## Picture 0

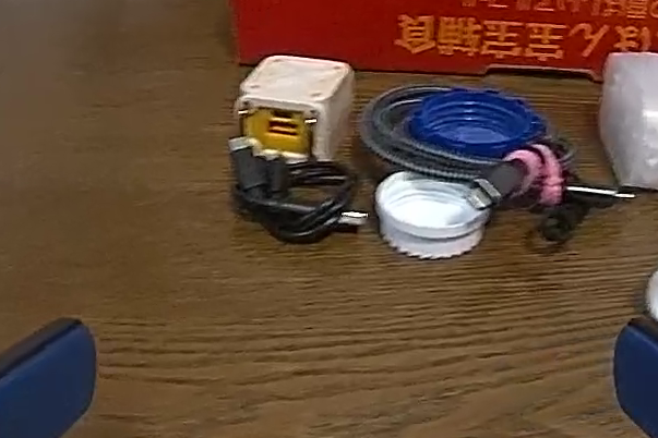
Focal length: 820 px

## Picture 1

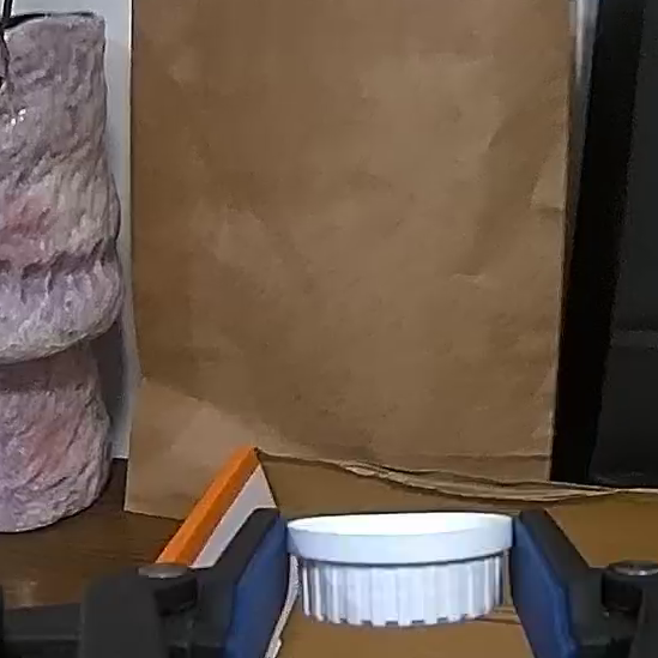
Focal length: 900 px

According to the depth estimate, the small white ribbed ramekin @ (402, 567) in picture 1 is 5 inches from the camera.
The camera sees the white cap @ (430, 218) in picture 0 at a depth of 11 inches.
